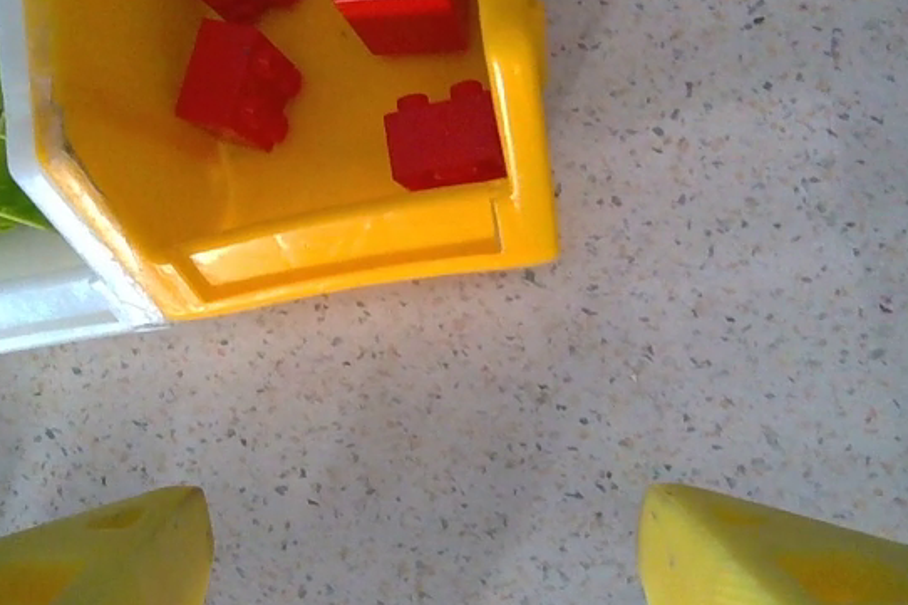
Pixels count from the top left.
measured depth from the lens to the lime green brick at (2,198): 20.4 cm.
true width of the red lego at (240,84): 3.4 cm.
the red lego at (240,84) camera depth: 19.9 cm.
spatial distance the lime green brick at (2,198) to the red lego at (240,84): 8.3 cm.
